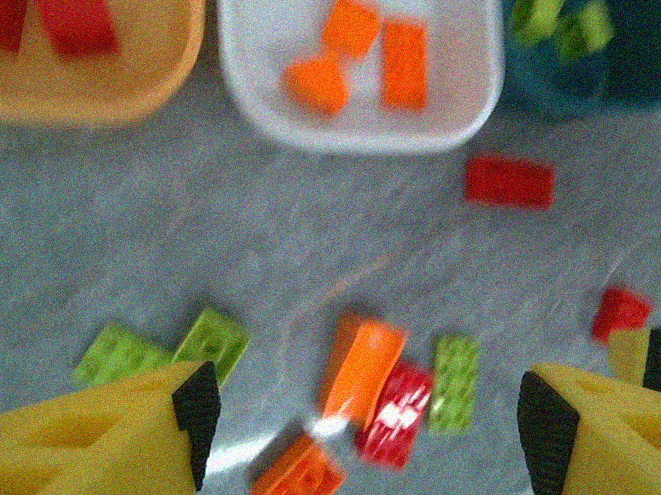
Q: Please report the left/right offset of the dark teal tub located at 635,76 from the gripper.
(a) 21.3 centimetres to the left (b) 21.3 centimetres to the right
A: (b) 21.3 centimetres to the right
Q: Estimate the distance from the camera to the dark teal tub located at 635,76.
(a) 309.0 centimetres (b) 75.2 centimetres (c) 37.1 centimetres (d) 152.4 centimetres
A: (c) 37.1 centimetres
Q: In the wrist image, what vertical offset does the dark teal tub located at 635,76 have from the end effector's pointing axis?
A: 0.8 centimetres up
